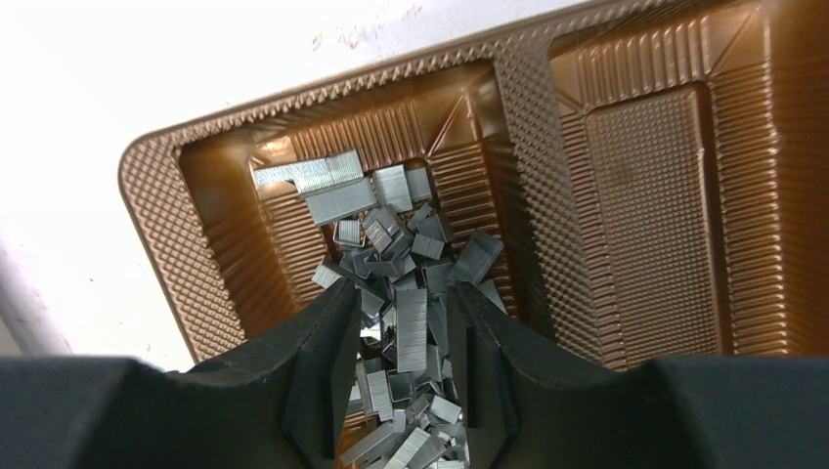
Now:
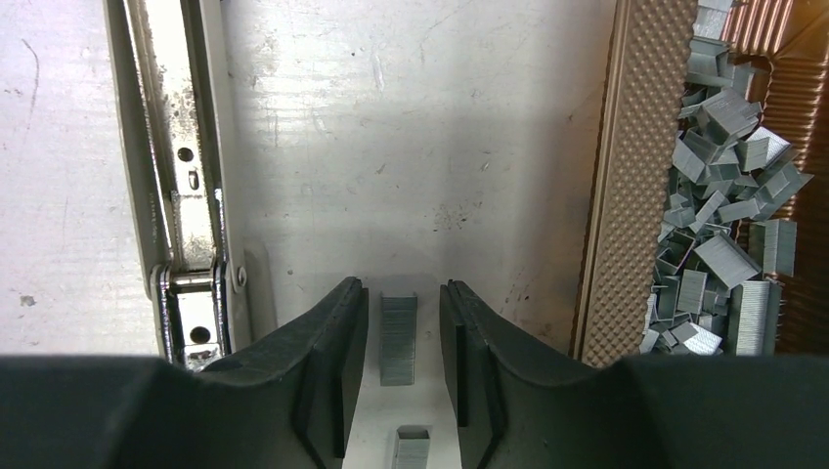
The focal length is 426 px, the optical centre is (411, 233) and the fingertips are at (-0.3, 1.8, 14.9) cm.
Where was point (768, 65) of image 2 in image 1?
[426, 162]
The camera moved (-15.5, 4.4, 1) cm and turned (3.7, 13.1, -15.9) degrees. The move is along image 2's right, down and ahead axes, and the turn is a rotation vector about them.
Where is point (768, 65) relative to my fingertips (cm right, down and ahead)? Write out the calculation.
Same point in image 1: (426, 162)
Lens distortion: small
Without the rotation = (426, 162) rotated by (-3.7, -13.1, 15.9) degrees = (344, 182)
Shift in x = 344 - 768 = -424 px
Pixels from centre = 344 - 411 = -67 px
Depth = (focal length × move right - pixels from centre × move ahead) / shift = (426 × (-15.5) - (-67) × 1) / (-424) = (-6603 - (-67)) / (-424) = -6536 / (-424) = 15.4 cm
Right of the camera ≈ 13.1 cm
Down from the camera ≈ -6.2 cm
Offset = (right, down, depth) - fingertips = (13.1, -6.2, 15.4) - (-0.3, 1.8, 14.9) = (13.4, -8.0, 0.5) cm
Between the fingers? no
